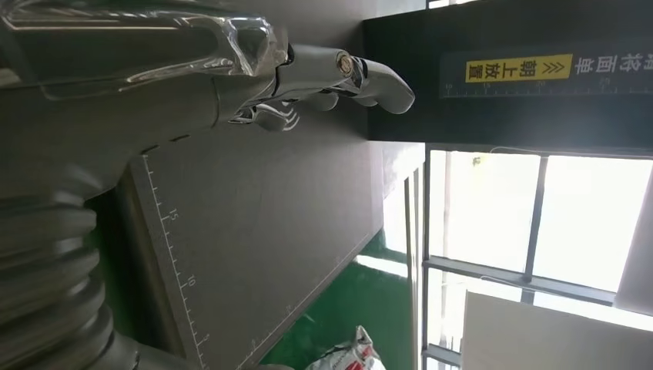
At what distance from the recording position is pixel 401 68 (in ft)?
1.337
